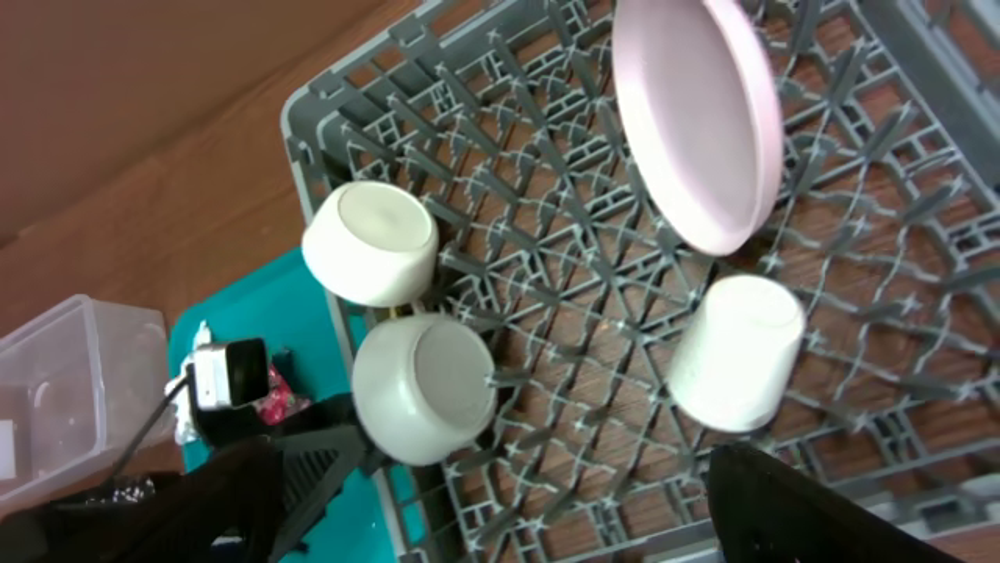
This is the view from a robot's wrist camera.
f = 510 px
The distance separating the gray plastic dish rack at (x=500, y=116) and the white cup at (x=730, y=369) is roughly 31 centimeters.
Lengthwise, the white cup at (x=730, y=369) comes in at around 10 centimeters.
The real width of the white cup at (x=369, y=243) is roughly 11 centimeters.
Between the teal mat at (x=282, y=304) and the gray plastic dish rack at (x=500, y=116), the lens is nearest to the gray plastic dish rack.
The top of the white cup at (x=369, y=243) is 13 centimeters above the work surface.
